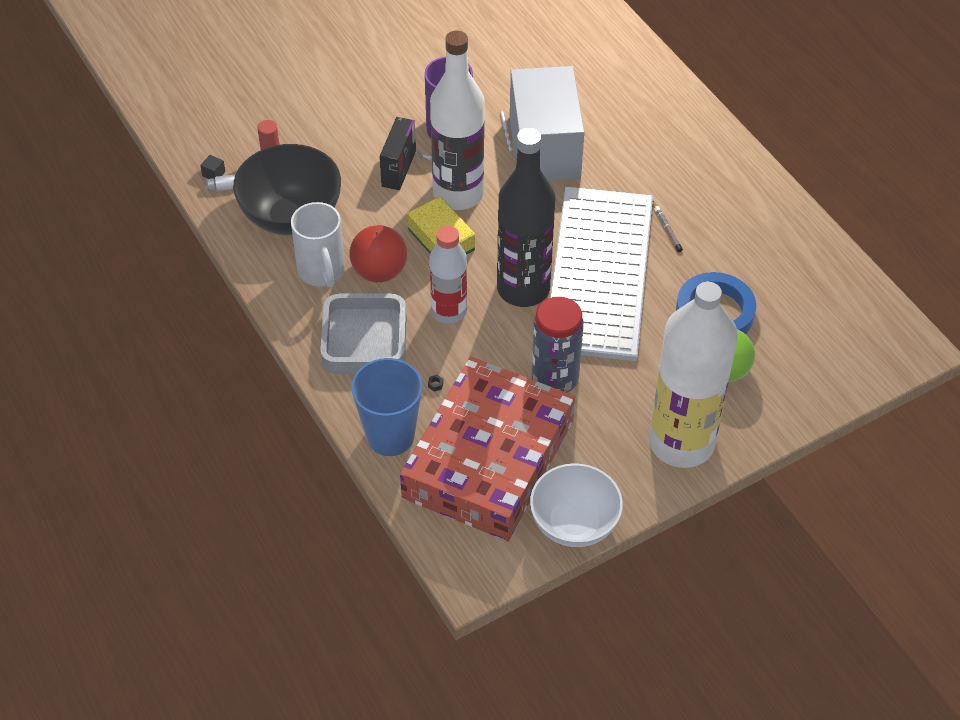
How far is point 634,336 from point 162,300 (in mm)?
1389

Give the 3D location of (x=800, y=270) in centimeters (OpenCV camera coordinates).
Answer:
(45.9, -12.8, 237.1)

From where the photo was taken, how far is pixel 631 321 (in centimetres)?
229.3

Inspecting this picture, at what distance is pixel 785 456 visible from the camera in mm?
2180

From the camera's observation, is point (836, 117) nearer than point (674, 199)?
No

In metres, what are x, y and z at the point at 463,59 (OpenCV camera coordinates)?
(-0.022, -0.406, 2.236)

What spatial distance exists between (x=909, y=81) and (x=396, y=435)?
208.7 cm

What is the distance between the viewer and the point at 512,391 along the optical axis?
2168 millimetres

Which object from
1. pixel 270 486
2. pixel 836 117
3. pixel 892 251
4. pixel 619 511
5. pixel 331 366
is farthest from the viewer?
pixel 836 117

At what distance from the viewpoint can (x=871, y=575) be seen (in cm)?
299.0

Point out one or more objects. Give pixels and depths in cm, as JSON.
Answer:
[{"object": "bottle", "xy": [525, 227], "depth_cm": 219.5}, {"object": "pencil", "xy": [667, 227], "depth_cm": 240.8}]

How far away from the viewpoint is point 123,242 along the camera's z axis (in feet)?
11.355

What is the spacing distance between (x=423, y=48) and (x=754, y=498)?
1063 millimetres

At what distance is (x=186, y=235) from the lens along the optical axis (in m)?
3.473

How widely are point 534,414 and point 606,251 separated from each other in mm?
338

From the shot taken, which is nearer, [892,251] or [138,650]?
[138,650]

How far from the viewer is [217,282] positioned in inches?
133.73

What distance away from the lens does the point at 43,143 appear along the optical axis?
143.02 inches
